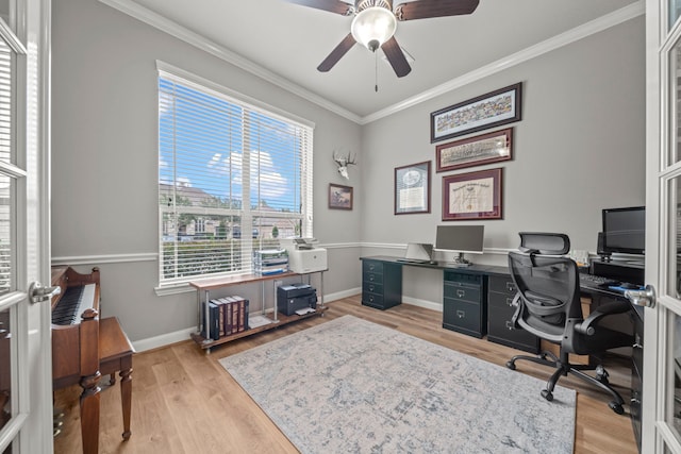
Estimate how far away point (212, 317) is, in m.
2.459
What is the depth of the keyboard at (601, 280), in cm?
197.3
